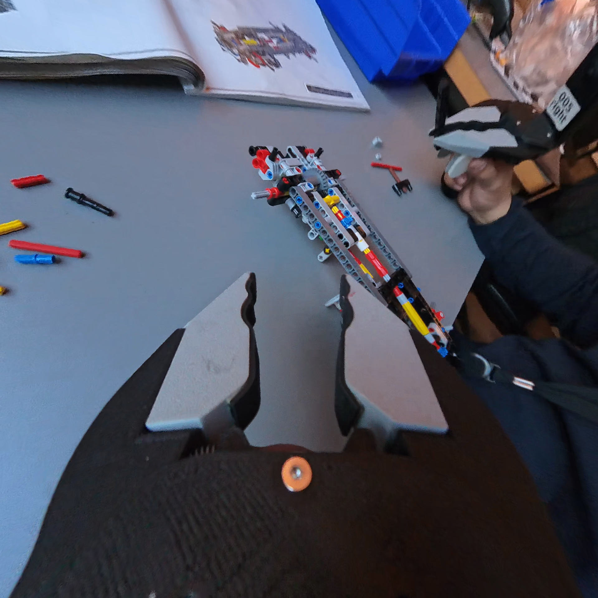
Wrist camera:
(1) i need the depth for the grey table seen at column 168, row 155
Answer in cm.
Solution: The depth is 20.4 cm.
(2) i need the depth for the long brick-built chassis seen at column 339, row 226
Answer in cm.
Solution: The depth is 20.3 cm.
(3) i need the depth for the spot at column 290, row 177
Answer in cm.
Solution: The depth is 19.4 cm.
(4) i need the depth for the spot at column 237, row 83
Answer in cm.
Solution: The depth is 25.7 cm.
